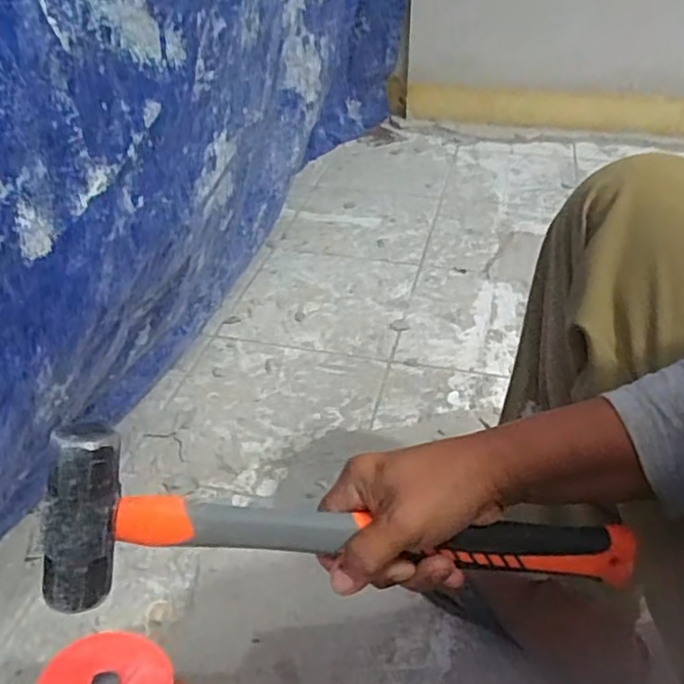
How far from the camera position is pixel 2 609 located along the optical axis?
70.1cm

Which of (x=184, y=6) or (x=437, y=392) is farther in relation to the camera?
(x=437, y=392)

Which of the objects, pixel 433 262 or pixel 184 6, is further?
pixel 433 262

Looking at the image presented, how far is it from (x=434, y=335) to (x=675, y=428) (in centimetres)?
71.3

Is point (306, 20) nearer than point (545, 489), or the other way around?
point (545, 489)

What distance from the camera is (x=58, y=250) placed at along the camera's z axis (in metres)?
0.444

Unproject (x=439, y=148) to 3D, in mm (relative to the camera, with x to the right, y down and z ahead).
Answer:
(268, -529, 1758)

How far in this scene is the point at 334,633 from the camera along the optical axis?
664 mm

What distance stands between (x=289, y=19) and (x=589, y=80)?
1.256 m

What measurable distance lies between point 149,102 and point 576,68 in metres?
1.718

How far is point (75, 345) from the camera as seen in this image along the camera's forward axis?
49.2 cm

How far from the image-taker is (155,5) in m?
0.498

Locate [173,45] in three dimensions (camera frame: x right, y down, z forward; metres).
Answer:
(-0.138, -0.243, 0.530)

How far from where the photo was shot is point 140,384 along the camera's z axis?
2.844 feet

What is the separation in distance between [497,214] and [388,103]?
2.174 feet

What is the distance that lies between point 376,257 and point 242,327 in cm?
34.0

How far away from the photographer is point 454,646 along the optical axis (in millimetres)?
648

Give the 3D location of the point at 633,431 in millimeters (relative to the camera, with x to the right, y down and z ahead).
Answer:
(174, 53, 381)

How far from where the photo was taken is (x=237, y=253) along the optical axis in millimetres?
1029

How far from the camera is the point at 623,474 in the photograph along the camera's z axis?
0.385m

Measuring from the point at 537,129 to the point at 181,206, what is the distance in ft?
4.850

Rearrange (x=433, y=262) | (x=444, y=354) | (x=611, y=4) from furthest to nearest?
1. (x=611, y=4)
2. (x=433, y=262)
3. (x=444, y=354)

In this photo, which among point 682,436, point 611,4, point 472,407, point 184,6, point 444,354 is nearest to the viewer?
point 682,436
